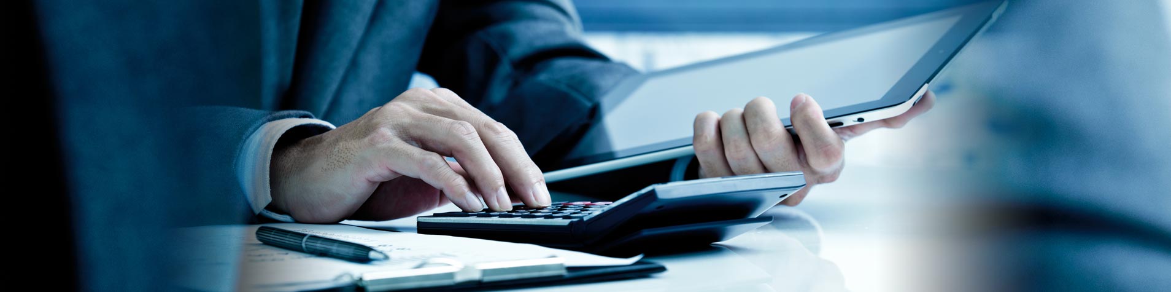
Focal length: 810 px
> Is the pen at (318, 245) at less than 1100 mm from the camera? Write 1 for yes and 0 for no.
1
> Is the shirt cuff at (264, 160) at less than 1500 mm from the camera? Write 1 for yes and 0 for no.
1
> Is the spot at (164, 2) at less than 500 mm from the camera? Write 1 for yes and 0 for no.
1
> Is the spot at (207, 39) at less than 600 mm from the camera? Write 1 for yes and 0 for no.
1
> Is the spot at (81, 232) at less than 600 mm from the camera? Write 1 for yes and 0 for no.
1
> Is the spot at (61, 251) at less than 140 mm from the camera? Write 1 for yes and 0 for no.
0
